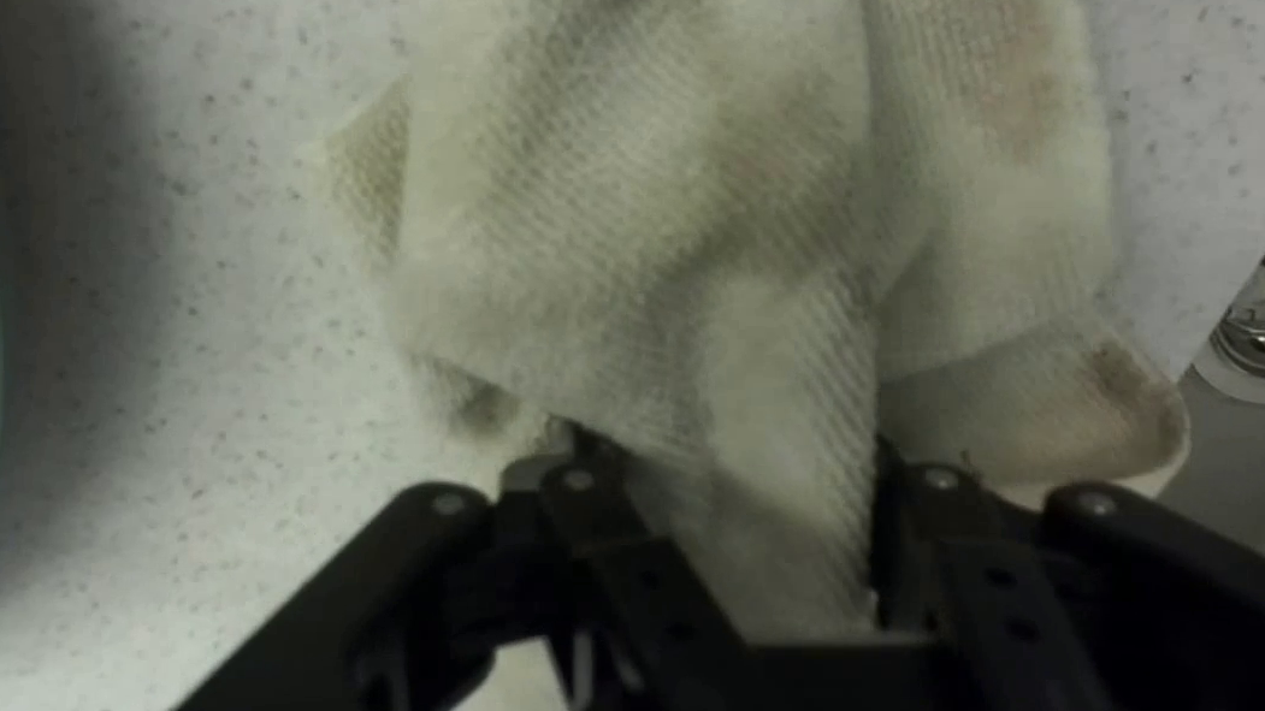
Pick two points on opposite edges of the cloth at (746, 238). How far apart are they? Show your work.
Physical size ~ 12.1 cm
Opposite edges: (395, 317), (1111, 157)
Size in the image = sqrt((1111 - 395)**2 + (317 - 157)**2) = 734 px
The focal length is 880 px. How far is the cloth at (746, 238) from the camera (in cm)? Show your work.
Depth = focal length * physical size / size in the image = 880 * 12.1 / 734 = 14.5 cm
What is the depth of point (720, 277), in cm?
13.8
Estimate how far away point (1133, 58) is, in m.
0.146
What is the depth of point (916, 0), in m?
0.135
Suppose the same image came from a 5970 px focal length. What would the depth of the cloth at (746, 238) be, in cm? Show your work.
Depth = focal length * physical size / size in the image = 5970 * 12.1 / 734 = 98.4 cm
